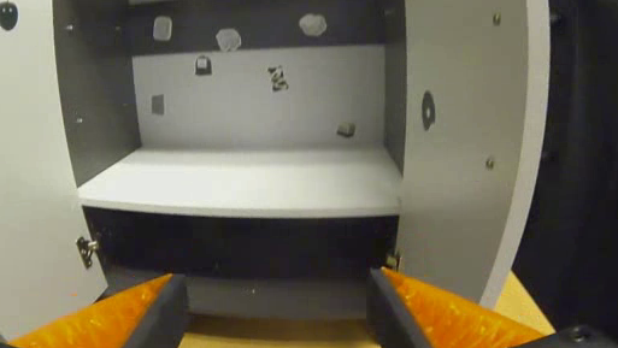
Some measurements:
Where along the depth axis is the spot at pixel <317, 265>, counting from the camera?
66.8 cm

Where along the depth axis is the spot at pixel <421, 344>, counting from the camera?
10.2 cm

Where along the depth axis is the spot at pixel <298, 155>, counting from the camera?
69.3 cm

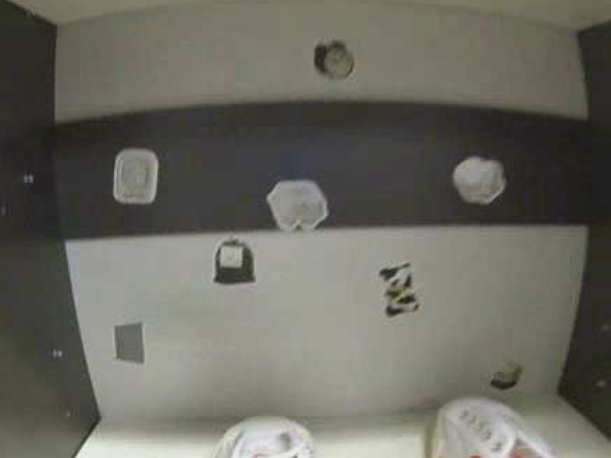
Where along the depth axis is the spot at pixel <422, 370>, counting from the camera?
39.8 cm

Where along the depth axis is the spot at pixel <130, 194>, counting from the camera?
35.1 cm

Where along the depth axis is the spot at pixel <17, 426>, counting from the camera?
23.3 cm

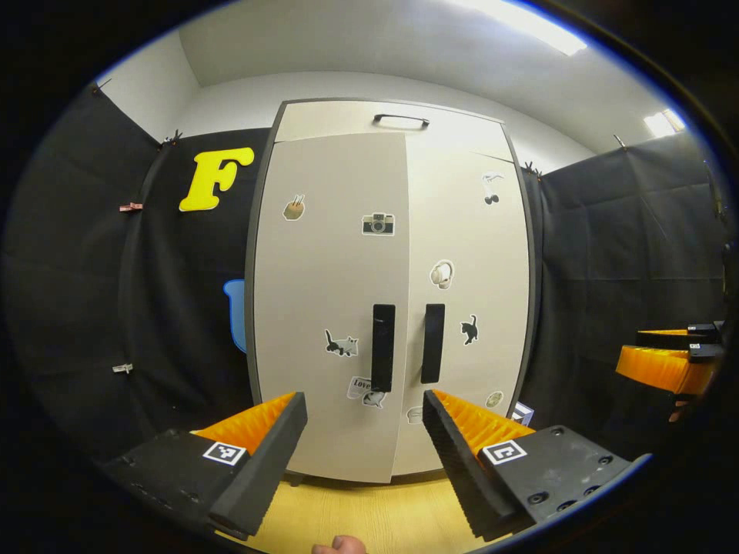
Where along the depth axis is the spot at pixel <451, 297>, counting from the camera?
35.7 cm

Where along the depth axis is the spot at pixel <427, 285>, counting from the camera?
35.4 cm

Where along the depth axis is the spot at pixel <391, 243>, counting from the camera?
31.7 cm

